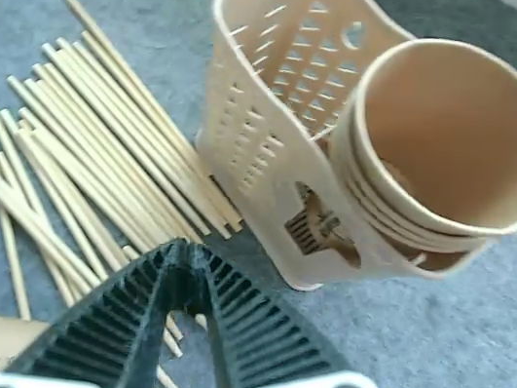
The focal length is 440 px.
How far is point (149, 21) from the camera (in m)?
0.36
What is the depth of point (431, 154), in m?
0.20
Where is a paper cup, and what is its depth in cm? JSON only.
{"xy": [435, 117], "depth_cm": 19.1}
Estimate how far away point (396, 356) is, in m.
0.30
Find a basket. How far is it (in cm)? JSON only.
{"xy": [299, 31], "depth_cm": 25.3}
